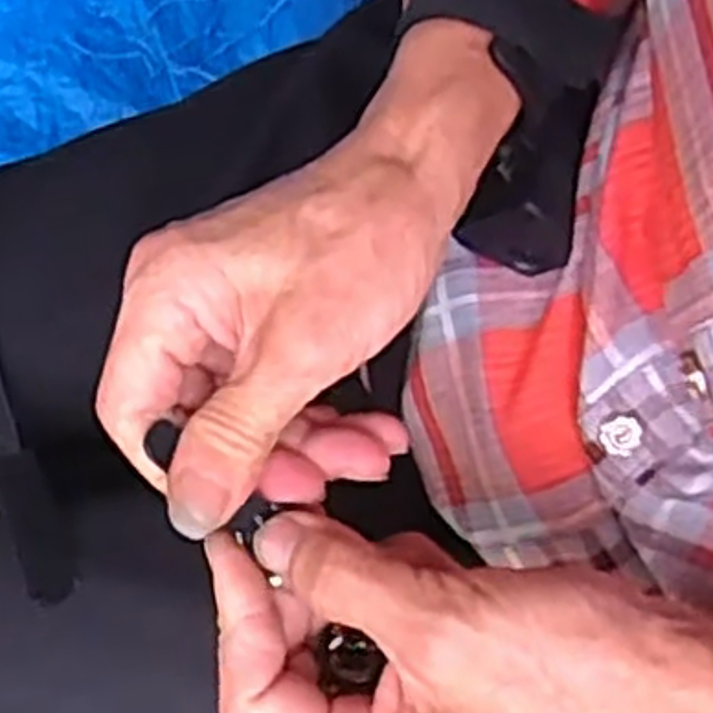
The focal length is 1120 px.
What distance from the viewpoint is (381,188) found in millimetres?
282

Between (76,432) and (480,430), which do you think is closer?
(480,430)

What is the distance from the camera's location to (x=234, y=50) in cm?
84.1

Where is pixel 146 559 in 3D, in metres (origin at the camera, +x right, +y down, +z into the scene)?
(-0.074, 0.070, 0.387)

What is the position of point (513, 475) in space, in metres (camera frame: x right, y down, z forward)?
(0.047, 0.036, 0.367)

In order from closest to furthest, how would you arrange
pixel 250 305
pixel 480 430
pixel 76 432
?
pixel 250 305, pixel 480 430, pixel 76 432

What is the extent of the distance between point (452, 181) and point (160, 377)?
0.298 feet

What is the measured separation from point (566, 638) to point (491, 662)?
0.74 inches

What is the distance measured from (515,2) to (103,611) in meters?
0.234

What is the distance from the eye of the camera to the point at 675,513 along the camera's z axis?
0.357 m

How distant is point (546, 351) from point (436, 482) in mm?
67

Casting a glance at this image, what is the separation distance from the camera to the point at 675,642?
0.284m

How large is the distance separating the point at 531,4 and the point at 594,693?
7.01 inches

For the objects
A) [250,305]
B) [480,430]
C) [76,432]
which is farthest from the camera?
[76,432]

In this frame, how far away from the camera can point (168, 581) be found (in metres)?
0.386

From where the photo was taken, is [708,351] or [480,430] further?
[480,430]

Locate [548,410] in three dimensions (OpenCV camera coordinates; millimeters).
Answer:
(58, 16, 362)

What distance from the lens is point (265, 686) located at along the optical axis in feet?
0.924

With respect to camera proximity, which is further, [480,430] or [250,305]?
[480,430]

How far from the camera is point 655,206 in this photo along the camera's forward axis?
335 millimetres

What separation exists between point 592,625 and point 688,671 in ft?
0.083

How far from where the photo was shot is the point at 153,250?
274 millimetres

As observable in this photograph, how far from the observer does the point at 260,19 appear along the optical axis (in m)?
0.842
